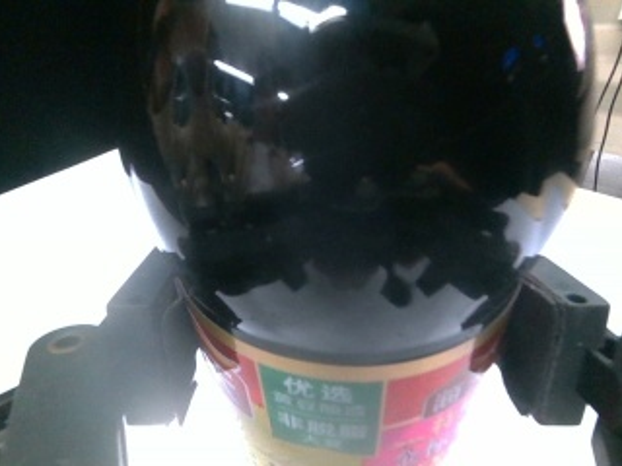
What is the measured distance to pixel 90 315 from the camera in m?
0.250

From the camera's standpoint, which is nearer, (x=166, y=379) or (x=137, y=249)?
(x=166, y=379)

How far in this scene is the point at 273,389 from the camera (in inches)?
2.42

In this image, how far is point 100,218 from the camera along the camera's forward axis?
0.343 m

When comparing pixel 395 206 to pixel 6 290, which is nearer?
pixel 395 206

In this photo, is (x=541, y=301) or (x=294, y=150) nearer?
(x=294, y=150)

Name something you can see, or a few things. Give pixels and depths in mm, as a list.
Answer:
- red label (323, 408): 62 mm

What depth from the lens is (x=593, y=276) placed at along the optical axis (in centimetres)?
24.9

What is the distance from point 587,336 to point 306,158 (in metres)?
0.058

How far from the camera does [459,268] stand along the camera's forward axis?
0.050 meters

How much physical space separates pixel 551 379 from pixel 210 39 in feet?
0.239

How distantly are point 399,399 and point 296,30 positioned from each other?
50 millimetres

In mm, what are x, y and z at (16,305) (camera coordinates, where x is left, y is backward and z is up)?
(188, -261, -46)

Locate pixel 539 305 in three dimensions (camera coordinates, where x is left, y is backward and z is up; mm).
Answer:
(-39, -73, -12)

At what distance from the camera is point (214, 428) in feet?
0.616

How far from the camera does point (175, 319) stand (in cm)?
7.5

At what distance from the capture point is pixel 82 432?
0.046m
